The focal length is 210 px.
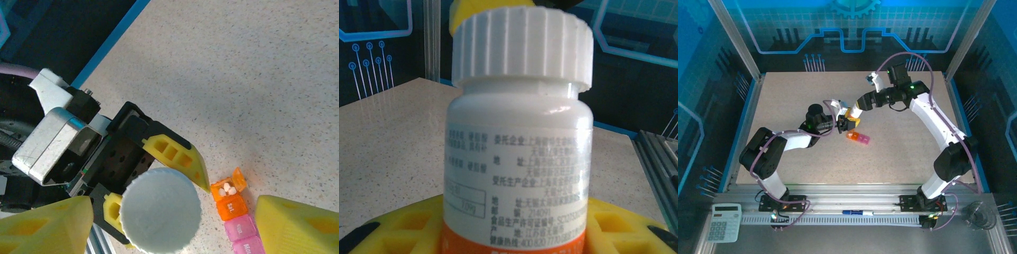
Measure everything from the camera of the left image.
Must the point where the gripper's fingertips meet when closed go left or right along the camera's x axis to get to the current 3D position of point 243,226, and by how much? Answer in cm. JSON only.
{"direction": "right", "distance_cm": 10.1}

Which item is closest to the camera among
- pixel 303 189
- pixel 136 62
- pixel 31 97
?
pixel 31 97

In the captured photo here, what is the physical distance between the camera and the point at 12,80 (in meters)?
0.165

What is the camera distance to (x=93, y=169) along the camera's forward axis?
169 mm

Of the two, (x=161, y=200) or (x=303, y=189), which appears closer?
(x=161, y=200)

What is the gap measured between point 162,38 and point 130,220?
51.4 centimetres

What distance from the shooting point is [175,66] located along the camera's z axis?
1.570 feet

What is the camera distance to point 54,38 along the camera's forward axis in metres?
0.594

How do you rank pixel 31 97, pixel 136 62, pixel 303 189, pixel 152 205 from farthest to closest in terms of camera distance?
1. pixel 136 62
2. pixel 303 189
3. pixel 31 97
4. pixel 152 205

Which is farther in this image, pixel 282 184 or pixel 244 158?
pixel 244 158

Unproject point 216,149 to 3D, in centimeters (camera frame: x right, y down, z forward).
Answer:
(8.2, 3.6, 36.7)

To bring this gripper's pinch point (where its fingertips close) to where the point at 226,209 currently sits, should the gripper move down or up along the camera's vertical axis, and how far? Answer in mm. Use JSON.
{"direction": "down", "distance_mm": 84}

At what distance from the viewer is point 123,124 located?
18.0 cm

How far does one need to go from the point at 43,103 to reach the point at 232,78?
0.340 m

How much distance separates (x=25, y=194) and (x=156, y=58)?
42.4 cm

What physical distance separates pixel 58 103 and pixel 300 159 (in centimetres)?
31.6

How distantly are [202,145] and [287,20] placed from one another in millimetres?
277

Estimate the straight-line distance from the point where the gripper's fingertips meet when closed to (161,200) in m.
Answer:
0.011

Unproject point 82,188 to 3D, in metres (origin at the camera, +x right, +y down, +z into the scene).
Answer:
(-0.074, 0.050, 0.174)

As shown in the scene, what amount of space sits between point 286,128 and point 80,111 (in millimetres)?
305

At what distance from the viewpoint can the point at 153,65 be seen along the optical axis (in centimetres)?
51.5

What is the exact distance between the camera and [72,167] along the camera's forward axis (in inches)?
5.43

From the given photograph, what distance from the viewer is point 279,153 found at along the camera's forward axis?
1.036ft

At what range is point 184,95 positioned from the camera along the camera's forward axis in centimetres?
43.8

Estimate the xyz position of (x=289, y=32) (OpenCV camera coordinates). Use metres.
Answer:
(0.213, -0.173, 0.368)

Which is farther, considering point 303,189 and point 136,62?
point 136,62

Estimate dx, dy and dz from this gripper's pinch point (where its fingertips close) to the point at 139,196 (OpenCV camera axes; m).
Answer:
(-0.017, -0.001, 0.010)
